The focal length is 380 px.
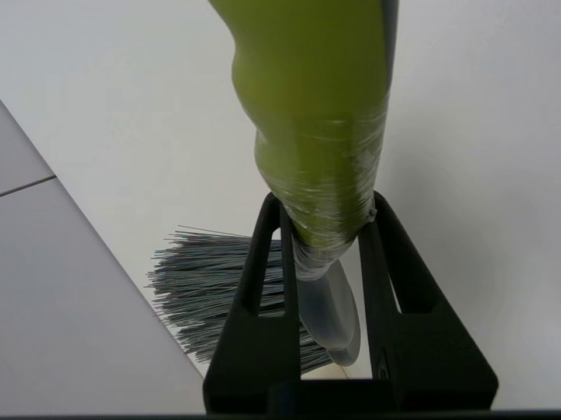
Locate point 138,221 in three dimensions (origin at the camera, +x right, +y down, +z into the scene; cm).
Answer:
(-15.9, 1.3, 43.2)

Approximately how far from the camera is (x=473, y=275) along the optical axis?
25.5 centimetres

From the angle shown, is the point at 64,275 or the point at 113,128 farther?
the point at 64,275

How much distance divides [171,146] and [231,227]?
0.10 meters

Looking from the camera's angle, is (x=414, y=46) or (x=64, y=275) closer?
(x=414, y=46)

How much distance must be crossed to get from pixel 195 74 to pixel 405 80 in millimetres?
168

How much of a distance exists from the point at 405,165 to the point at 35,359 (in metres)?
0.41

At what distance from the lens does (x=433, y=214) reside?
0.25 metres

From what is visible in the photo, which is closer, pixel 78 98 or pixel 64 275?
pixel 78 98

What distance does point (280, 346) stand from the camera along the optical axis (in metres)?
0.07

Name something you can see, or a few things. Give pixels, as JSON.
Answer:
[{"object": "brush", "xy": [316, 134]}]

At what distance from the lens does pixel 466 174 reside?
0.750 ft

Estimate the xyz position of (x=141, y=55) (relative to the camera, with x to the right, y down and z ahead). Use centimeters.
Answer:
(-11.9, -13.3, 32.8)

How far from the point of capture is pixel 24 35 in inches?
15.64

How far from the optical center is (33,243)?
0.43 m

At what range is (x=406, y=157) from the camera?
24.4 cm

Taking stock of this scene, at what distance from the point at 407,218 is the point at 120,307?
36.7 cm

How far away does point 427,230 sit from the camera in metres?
0.26
